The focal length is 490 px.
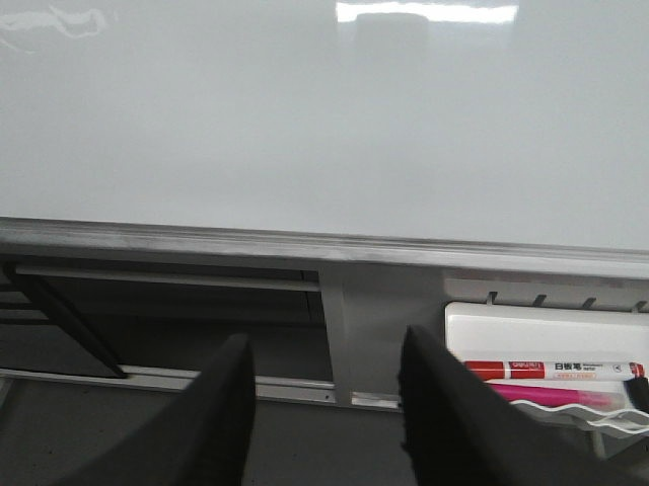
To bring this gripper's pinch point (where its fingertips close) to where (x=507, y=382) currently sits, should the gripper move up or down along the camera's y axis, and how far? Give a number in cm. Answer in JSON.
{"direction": "down", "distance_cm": 9.1}

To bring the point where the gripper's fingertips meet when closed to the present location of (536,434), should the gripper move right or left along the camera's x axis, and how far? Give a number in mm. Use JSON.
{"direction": "right", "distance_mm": 29}

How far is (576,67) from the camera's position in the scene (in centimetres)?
25.9

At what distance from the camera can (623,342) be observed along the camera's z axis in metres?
0.416

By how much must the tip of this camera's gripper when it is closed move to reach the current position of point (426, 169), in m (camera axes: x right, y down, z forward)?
(0.058, -0.069, 0.178)

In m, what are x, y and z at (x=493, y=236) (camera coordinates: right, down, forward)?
(0.102, 0.003, 0.310)

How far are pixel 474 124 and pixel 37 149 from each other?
0.908 feet

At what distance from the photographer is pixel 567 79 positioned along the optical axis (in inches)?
10.31

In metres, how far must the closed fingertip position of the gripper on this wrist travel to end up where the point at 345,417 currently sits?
1.010

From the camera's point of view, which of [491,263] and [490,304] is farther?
[490,304]

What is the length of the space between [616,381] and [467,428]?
401 mm

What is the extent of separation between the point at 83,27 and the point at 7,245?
0.168 m

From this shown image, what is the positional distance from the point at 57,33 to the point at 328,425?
36.89 inches

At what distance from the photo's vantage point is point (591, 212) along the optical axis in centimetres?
29.4

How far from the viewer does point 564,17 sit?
248mm

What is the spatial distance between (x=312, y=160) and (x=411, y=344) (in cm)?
21.2

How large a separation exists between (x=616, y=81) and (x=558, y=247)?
10.0 centimetres

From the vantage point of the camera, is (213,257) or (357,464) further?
(357,464)

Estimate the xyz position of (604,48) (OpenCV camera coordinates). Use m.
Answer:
(0.139, -0.093, 0.252)

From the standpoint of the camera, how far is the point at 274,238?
329mm

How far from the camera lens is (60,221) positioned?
34.6cm

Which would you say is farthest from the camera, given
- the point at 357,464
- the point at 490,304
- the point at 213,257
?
the point at 357,464

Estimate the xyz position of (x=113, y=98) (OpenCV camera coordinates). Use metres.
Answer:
(-0.132, -0.082, 0.306)

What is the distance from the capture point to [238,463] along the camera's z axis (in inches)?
3.83

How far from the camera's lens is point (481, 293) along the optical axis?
42.3 centimetres

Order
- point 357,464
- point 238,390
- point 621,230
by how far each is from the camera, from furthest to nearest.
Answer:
point 357,464
point 621,230
point 238,390
